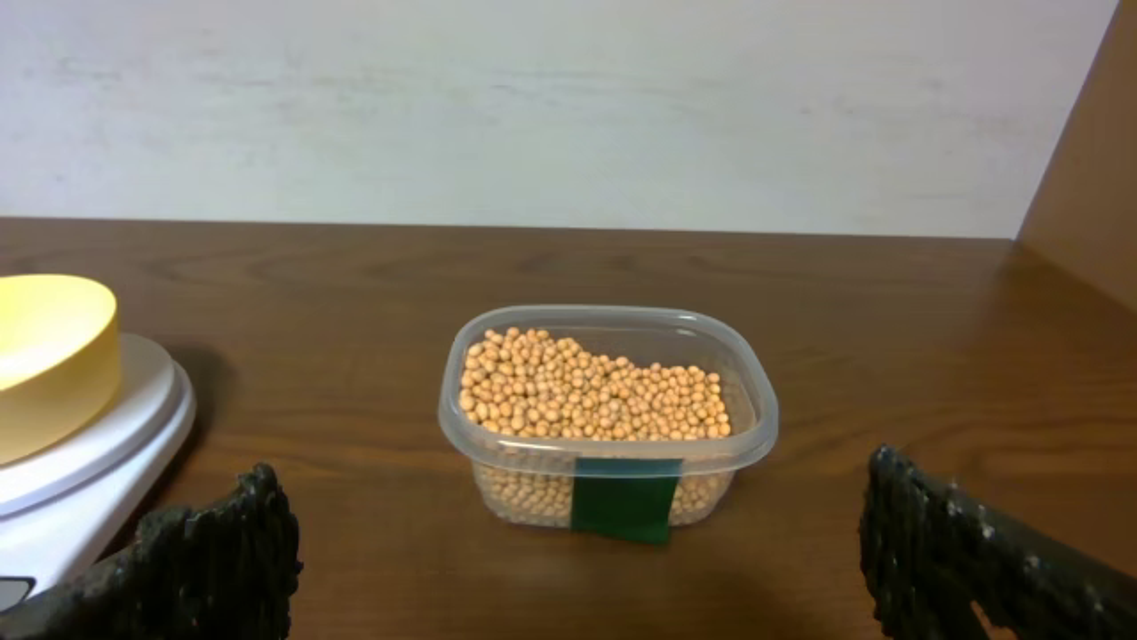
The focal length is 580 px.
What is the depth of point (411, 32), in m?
0.519
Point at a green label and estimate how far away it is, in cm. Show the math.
Position in the image: (626, 502)
Endpoints: (572, 489), (673, 502)
Apparent size = √((673 − 572)² + (502 − 489)²) = 102 px
Actual size ≈ 4.8 cm
Depth = focal length × actual size / apparent size = 580 × 4.8 / 102 = 27.3 cm
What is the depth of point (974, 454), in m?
0.350
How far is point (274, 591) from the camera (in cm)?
9.1
